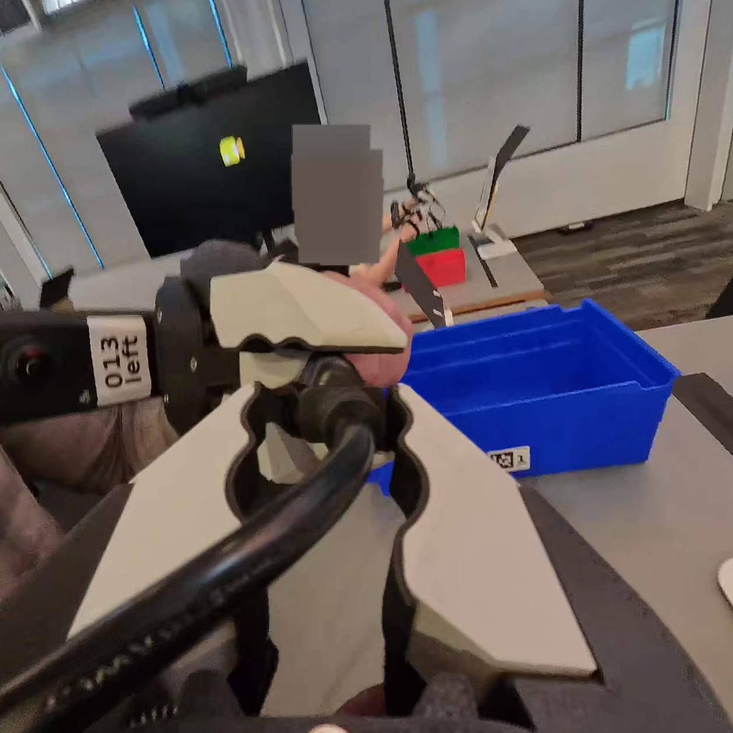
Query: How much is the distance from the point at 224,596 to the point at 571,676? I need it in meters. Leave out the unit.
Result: 0.048
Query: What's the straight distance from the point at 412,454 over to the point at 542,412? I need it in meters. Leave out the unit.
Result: 0.369
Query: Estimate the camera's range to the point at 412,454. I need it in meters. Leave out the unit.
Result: 0.102
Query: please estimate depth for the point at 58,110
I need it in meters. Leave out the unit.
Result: 4.920
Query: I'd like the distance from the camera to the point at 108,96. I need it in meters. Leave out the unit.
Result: 4.869
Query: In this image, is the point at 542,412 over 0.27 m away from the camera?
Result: Yes.
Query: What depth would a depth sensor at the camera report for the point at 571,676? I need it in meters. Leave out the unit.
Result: 0.059
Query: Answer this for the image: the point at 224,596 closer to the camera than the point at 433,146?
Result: Yes.
